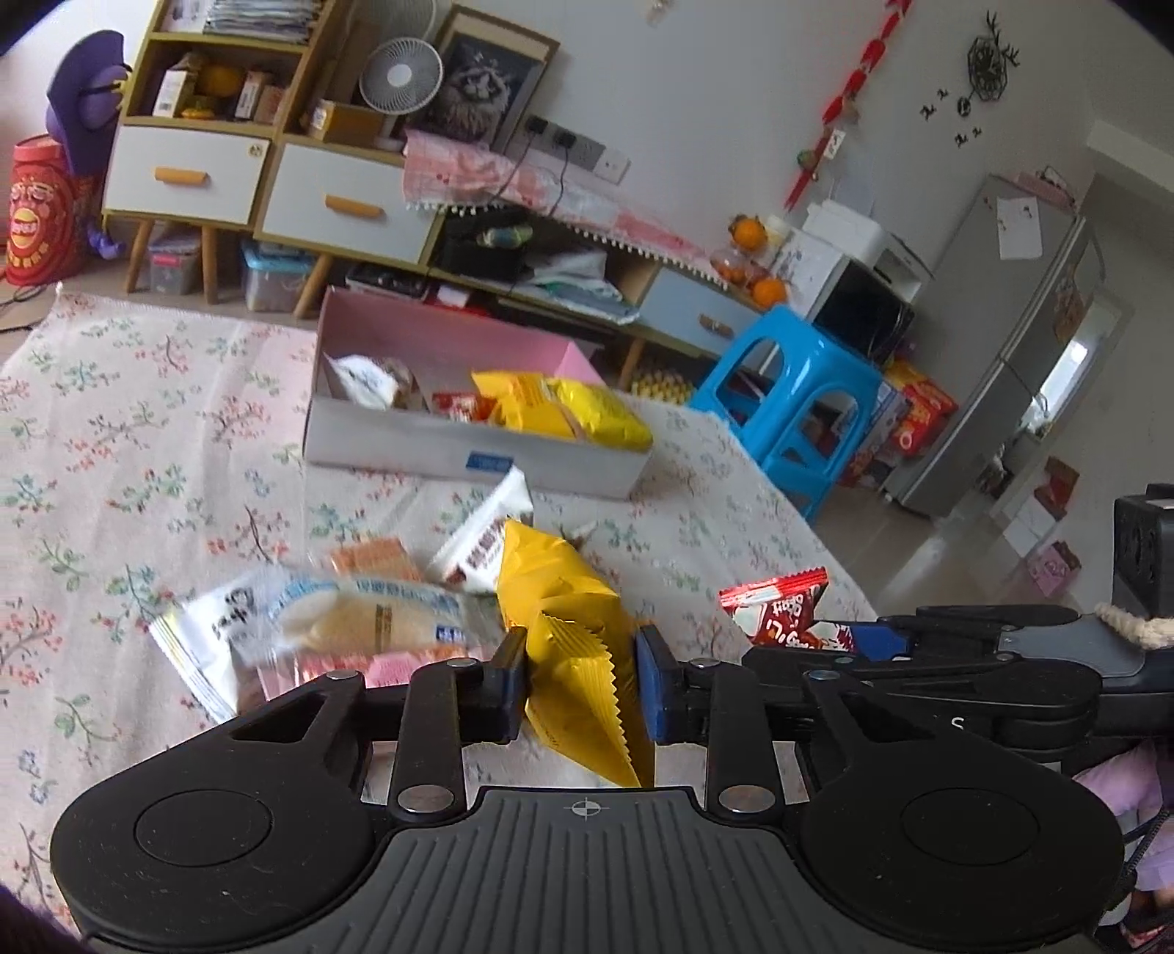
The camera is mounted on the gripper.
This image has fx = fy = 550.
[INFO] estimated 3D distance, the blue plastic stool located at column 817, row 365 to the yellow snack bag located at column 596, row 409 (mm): 933
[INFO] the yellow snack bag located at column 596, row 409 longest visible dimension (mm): 80
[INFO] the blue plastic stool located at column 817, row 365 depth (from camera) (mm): 1135
